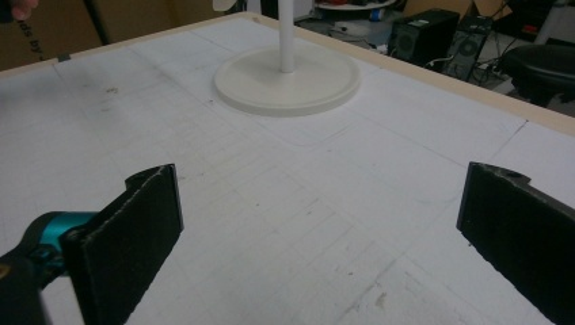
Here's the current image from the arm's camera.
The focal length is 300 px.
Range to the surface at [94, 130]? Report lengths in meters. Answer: About 0.346 m.
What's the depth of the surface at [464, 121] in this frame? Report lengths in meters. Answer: I'd estimate 0.336 m.
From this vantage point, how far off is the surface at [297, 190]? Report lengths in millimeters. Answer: Depth: 264 mm.
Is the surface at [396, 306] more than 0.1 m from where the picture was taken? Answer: Yes
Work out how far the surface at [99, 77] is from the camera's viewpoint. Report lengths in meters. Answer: Looks like 0.454 m.
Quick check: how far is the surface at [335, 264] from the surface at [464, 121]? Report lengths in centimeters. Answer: The distance is about 24.3 cm.
